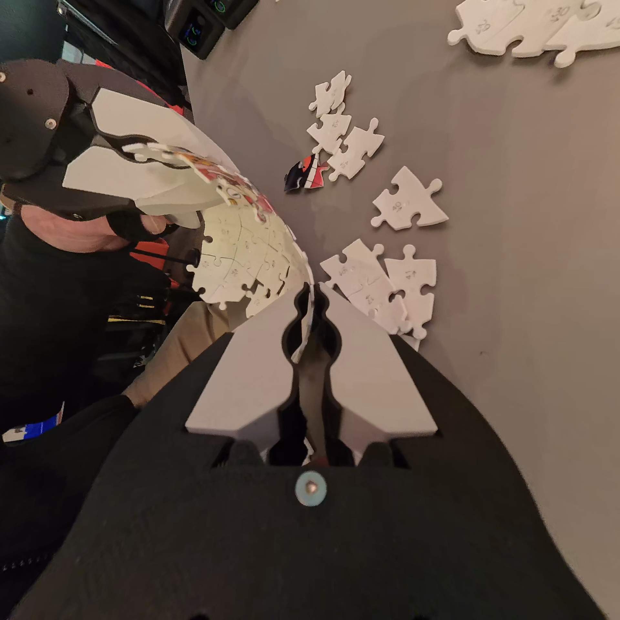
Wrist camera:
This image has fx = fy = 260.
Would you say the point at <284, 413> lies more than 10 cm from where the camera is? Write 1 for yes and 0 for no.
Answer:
0
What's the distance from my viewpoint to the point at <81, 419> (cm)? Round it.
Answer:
Around 27 cm
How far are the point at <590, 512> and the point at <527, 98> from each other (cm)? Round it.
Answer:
Around 15 cm
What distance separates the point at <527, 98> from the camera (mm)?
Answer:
Around 105 mm
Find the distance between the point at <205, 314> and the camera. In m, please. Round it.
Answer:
Around 0.35 m
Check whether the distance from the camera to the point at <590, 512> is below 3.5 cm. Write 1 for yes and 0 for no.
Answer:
0
